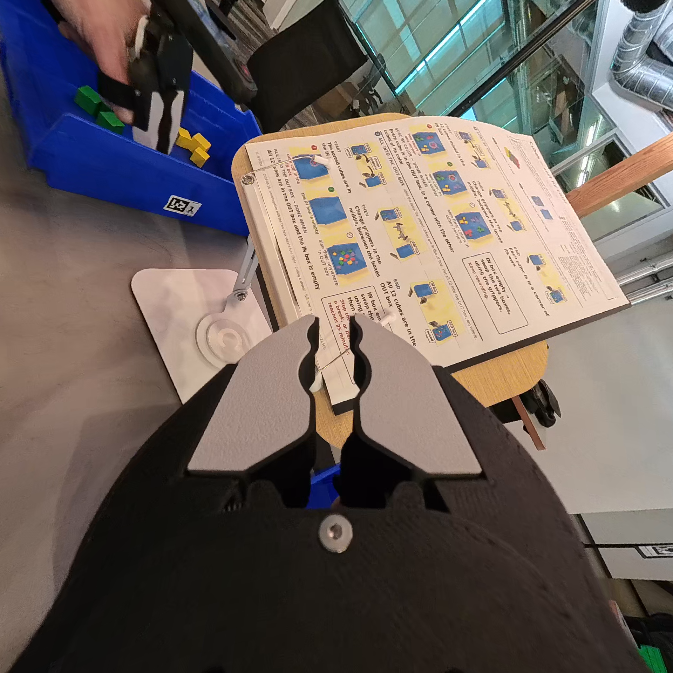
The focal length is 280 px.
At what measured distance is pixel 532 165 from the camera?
0.394 meters

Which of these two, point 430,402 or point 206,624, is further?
point 430,402

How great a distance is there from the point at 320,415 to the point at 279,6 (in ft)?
19.073

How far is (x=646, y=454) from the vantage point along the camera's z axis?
10.347ft

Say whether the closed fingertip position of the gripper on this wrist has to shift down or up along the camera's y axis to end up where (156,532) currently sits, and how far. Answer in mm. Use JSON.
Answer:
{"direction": "down", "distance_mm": 45}

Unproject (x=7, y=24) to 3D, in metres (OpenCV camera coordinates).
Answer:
(-0.335, -0.318, 0.287)

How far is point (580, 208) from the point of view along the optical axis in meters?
1.997

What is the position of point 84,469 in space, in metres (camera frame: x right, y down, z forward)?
(-0.207, 0.109, 0.232)

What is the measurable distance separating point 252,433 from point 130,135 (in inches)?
20.93

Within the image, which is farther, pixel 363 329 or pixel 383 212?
pixel 383 212

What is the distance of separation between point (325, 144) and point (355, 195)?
0.237 feet

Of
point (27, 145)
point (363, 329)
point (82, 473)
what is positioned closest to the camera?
point (363, 329)

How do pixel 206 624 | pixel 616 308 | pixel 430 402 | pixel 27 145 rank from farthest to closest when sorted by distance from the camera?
pixel 616 308
pixel 27 145
pixel 430 402
pixel 206 624

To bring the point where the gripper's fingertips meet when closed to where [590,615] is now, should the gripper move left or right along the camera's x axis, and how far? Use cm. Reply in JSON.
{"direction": "right", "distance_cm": 4.0}

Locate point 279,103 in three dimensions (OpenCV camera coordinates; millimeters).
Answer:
(-217, -881, 1067)

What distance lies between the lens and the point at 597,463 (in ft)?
11.134

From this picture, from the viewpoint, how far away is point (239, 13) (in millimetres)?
3328

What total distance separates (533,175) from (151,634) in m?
0.520

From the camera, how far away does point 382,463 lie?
0.224ft

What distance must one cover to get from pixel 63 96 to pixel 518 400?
1628 mm

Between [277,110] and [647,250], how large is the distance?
4.184 m

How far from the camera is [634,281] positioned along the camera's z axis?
319.5cm

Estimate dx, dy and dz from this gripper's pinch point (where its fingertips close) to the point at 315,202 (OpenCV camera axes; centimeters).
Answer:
(-2.1, -12.8, 14.1)

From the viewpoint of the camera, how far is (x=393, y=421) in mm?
75

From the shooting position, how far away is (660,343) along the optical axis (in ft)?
10.167

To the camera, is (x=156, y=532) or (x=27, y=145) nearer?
(x=156, y=532)

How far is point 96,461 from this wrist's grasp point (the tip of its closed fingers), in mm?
251
